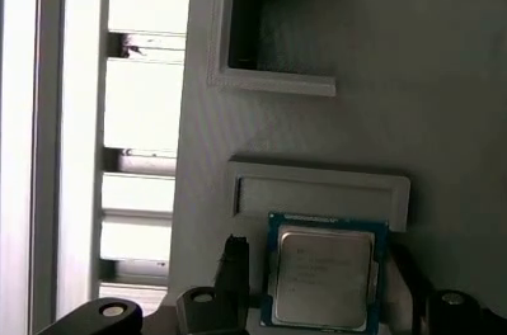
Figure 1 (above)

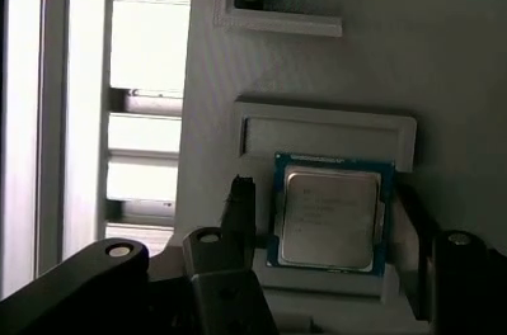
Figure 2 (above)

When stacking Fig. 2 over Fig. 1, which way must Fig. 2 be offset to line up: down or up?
down
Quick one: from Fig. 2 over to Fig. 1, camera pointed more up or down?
up
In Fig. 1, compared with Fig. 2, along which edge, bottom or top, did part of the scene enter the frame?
top
